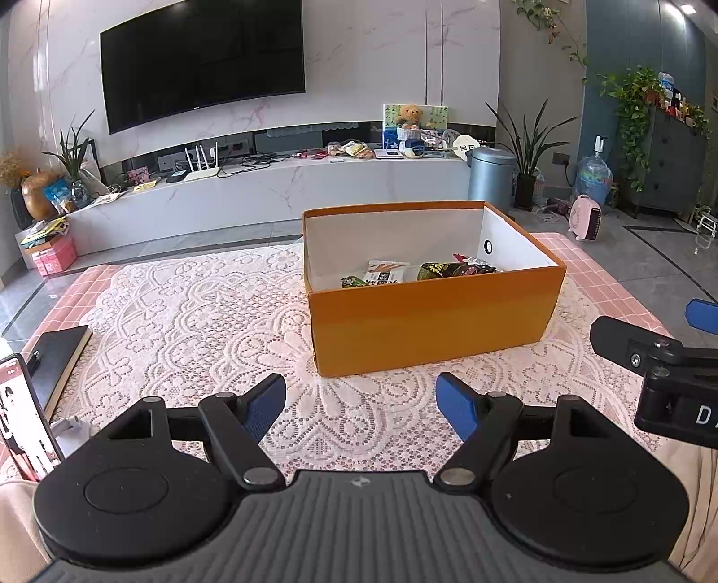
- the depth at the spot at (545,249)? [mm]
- 376 millimetres.
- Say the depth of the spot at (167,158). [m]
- 1.653 metres.
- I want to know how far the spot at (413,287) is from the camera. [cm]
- 31.3 centimetres.
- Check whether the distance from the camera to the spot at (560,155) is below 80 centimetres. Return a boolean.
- False
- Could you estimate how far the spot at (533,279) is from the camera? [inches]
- 13.2 inches.
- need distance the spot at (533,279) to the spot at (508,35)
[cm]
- 212.9 centimetres.
